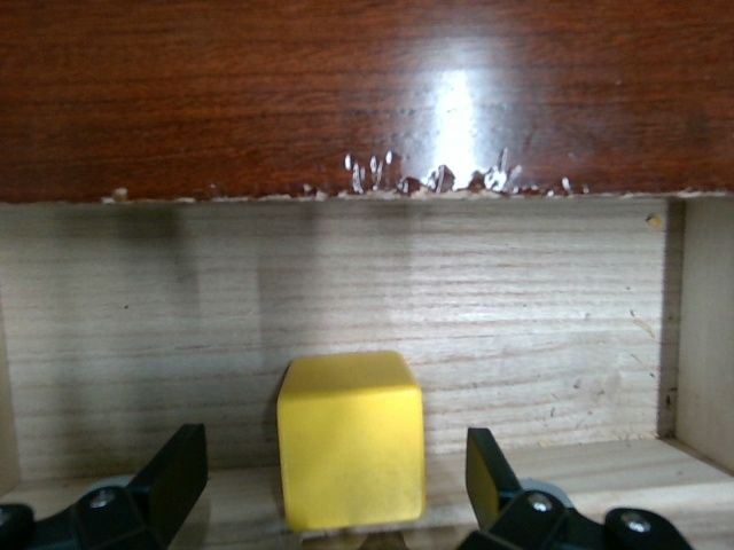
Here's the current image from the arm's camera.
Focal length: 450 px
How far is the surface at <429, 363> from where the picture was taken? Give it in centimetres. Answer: I'd estimate 20.1 cm.
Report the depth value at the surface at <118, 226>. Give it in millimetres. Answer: About 187 mm from the camera.
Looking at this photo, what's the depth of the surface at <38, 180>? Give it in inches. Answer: Estimated at 4.0 in.
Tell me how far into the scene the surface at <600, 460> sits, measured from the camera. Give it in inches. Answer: The camera is 7.7 in from the surface at <600, 460>.
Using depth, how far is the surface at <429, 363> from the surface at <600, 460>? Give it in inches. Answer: Roughly 3.4 in in a straight line.
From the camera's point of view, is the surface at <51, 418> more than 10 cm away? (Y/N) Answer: Y.
